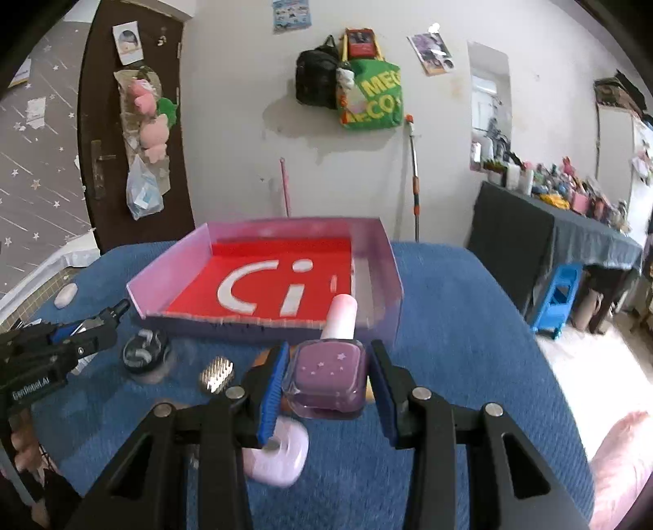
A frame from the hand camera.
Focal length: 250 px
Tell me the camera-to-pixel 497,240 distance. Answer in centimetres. 108.6 cm
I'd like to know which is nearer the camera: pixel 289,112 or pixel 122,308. pixel 122,308
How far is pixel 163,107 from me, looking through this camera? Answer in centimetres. 82.0 cm
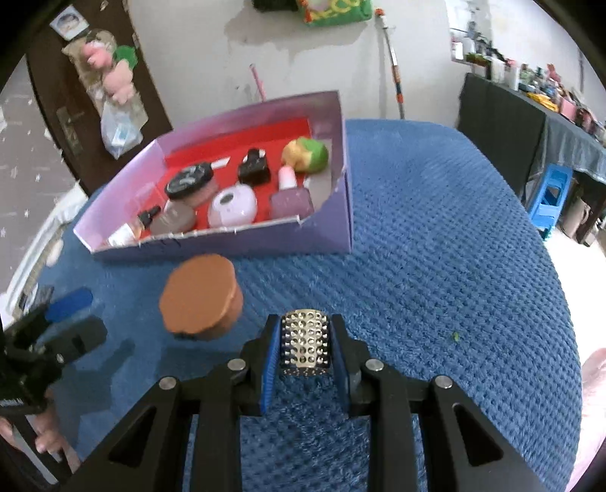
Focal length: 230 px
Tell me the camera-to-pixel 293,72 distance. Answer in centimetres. 92.5 cm
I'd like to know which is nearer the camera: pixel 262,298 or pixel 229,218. pixel 262,298
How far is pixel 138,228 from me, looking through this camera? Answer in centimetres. 22.2 cm
